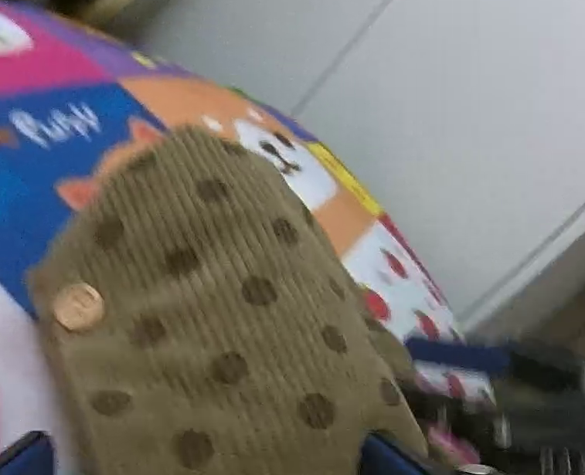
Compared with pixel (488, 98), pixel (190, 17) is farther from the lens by 31.4 centimetres.
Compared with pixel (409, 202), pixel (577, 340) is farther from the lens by 33.1 centimetres.
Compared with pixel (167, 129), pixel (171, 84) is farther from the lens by 5.6 centimetres.
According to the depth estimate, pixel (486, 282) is 61.9 centimetres from the camera.
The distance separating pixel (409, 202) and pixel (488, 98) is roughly 15.9 centimetres.
